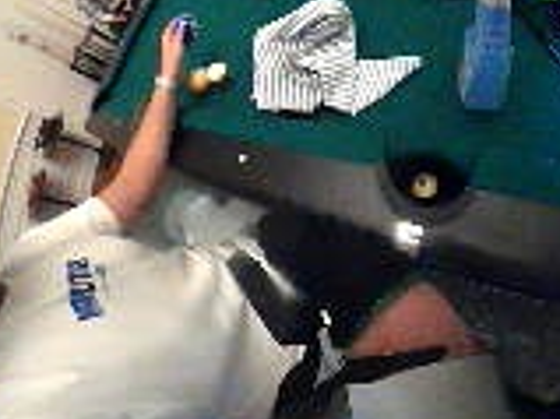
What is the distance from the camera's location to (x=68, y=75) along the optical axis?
219.6 centimetres

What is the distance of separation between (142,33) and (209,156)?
2.801 feet

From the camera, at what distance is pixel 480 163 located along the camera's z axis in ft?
1.065

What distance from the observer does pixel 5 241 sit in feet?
5.435

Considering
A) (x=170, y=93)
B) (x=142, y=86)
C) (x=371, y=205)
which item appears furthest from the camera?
(x=142, y=86)

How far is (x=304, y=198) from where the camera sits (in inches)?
16.41

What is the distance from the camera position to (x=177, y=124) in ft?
2.031

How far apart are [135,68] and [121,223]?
0.698 metres

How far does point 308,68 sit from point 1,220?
274.2 cm

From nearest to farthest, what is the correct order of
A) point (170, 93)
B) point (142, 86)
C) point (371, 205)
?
point (371, 205), point (170, 93), point (142, 86)

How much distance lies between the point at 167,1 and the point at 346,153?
3.533 feet

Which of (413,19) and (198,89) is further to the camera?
(198,89)

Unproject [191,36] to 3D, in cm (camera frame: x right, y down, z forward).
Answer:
(-20.9, -42.0, 55.4)

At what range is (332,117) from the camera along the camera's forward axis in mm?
440

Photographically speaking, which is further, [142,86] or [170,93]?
[142,86]

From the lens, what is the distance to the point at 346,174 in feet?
1.287

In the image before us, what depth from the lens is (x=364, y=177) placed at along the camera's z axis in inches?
14.92

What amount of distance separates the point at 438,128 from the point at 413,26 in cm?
20.1

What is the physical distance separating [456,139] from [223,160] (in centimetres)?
39.4

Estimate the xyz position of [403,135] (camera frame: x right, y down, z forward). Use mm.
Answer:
(185, -101, 383)

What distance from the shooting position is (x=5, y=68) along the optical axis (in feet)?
5.204

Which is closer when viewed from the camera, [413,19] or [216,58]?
[413,19]

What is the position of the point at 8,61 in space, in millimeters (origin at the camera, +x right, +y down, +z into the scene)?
(-2715, -1334, 1597)
